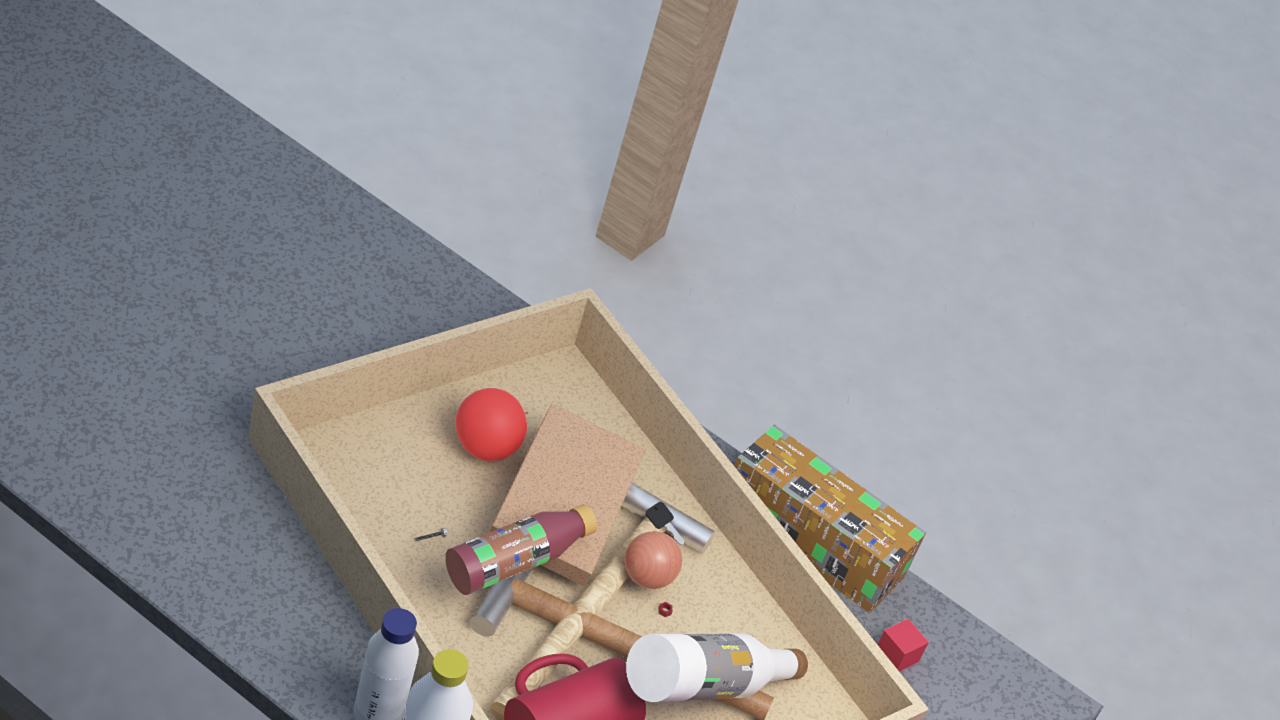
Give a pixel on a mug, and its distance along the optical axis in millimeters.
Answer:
(576,693), 1995 millimeters

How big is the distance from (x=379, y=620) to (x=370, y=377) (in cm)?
28.8

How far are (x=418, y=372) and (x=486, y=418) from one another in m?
0.113

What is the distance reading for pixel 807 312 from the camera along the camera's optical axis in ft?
13.011

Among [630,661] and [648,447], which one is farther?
[648,447]

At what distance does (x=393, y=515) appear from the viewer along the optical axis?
2186mm

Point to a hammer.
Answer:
(605, 587)

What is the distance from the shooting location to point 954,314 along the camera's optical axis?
4.052 metres

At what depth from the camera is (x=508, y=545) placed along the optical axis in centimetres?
207.3

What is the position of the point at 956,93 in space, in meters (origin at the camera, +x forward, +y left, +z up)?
(4.539, -0.651, 0.548)

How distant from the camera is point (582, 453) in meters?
2.217

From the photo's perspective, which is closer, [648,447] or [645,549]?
[645,549]

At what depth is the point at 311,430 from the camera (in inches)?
88.18

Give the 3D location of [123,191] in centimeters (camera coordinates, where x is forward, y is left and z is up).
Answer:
(242.5, 56.8, 18.5)

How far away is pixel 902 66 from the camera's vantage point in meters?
4.563

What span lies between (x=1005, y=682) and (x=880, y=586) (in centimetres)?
15.9

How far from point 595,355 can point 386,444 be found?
10.43 inches

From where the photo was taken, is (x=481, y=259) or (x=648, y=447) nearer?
(x=648, y=447)

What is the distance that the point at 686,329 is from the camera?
386.4 centimetres
